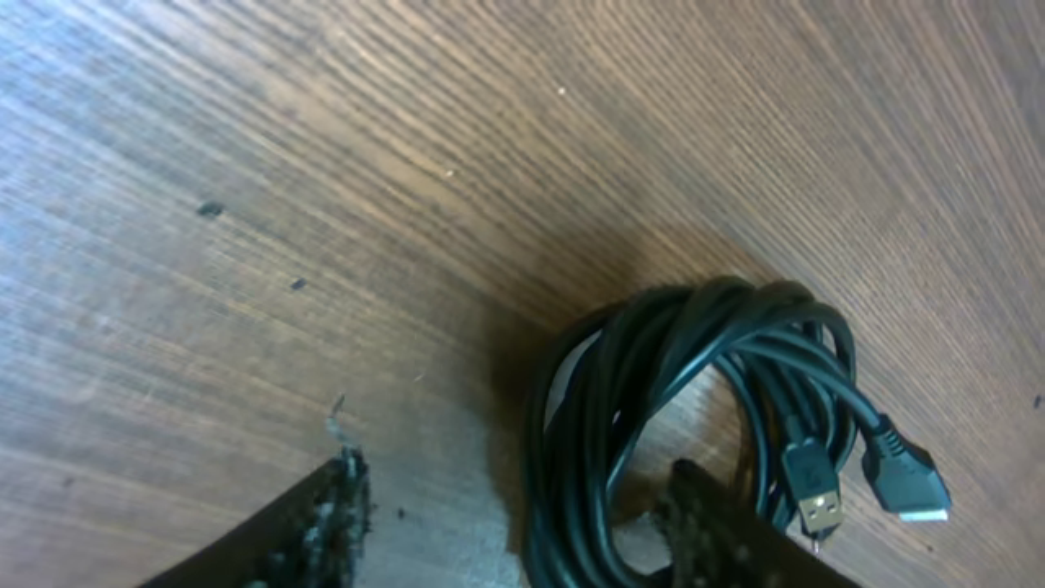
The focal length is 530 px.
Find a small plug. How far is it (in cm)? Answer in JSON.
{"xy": [902, 474], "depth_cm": 17.1}
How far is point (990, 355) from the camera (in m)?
0.228
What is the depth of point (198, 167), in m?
0.104
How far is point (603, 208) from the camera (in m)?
0.139
